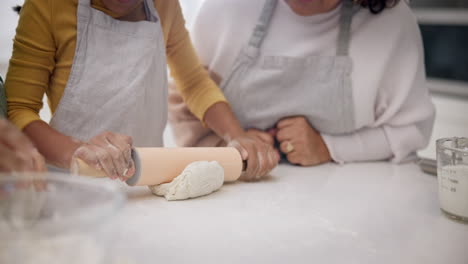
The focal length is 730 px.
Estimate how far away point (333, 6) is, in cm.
188.9
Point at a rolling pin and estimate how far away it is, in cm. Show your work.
Pixel: (171, 164)
Endpoints: (75, 170), (241, 158)
Span in pixels = √((241 - 75)² + (170 - 158)²) = 166 px
True span ≈ 33.5 cm
Depth = focal length · true span / span in pixels = 730 · 33.5 / 166 = 147.3 cm
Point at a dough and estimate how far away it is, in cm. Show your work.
Pixel: (192, 181)
Endpoints: (155, 194), (223, 170)
Span in pixels = √((223 - 155)² + (194 - 170)²) = 72 px
True span ≈ 14.4 cm
Depth = focal length · true span / span in pixels = 730 · 14.4 / 72 = 146.0 cm
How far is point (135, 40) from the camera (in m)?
1.585
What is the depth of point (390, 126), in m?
1.946
